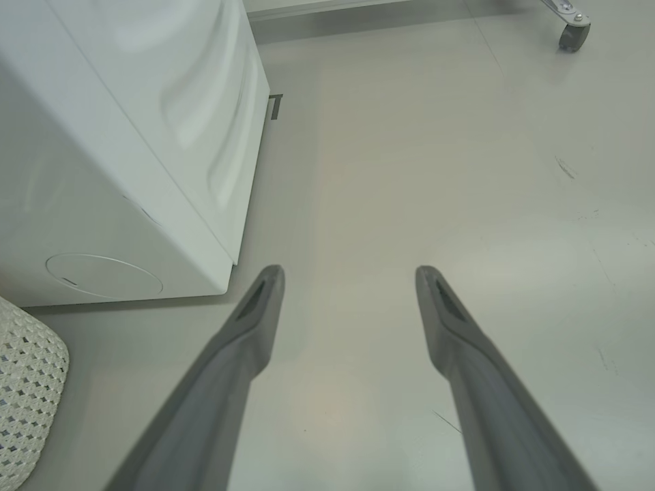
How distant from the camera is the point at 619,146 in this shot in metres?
0.47

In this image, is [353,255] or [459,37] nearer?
[353,255]

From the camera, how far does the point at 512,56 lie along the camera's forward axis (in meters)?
0.64

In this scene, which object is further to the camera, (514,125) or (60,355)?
(514,125)

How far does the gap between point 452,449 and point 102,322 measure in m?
0.43

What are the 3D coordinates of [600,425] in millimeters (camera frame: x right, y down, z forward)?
(249, 163, 276)

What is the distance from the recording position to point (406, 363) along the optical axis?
0.34 metres

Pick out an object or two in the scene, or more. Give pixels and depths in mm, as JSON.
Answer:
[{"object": "caster wheel", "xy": [572, 34], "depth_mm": 600}]

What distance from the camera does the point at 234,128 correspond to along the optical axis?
457 mm

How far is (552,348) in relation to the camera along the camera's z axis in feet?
1.06

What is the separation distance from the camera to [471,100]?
576 millimetres

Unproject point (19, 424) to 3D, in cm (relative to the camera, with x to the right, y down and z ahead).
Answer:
(-30.0, 17.4, 30.3)

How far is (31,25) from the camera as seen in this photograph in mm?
181

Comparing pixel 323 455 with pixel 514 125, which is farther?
pixel 514 125

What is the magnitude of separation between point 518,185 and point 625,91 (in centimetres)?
30.7

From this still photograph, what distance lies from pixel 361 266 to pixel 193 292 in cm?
19.9

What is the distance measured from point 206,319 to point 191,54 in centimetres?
29.0

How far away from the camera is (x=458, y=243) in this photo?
413 mm
